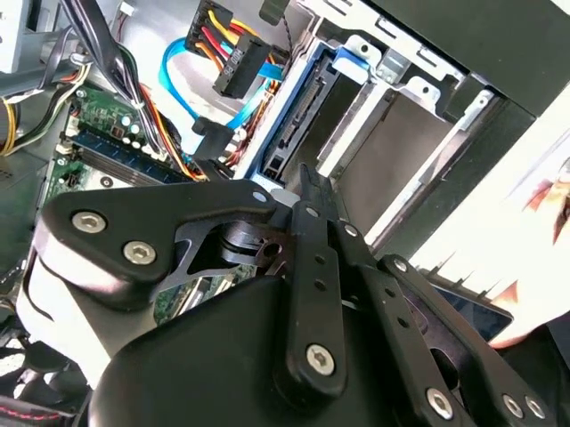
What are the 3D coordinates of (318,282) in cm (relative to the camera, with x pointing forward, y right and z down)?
(8.5, 0.8, 1.7)

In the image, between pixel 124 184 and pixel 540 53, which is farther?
pixel 124 184

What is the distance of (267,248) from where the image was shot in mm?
114

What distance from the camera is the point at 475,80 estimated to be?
0.509 feet

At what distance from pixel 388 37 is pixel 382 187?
0.128 metres

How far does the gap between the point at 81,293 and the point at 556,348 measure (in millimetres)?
550

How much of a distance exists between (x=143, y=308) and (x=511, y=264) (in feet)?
1.521

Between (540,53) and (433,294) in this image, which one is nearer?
(433,294)

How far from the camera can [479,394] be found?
0.084m

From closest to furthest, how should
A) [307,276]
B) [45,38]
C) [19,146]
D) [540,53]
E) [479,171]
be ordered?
[307,276] < [540,53] < [479,171] < [45,38] < [19,146]

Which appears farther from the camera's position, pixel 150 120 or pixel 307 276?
pixel 150 120

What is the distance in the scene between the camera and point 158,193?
9.1cm

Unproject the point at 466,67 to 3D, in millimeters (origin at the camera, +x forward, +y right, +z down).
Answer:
(149, 78, -62)

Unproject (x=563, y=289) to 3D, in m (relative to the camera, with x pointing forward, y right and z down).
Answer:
(0.395, 0.317, 0.089)

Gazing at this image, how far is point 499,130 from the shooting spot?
0.529 feet

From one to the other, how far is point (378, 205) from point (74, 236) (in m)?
0.214

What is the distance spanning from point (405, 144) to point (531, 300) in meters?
0.329

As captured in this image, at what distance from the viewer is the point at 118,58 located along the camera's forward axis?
231 millimetres

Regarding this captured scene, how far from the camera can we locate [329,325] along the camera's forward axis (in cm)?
7.3

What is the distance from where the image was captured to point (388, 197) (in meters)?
0.244

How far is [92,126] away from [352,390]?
33.5 centimetres

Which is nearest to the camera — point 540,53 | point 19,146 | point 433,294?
point 433,294

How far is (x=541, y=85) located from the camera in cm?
15.2
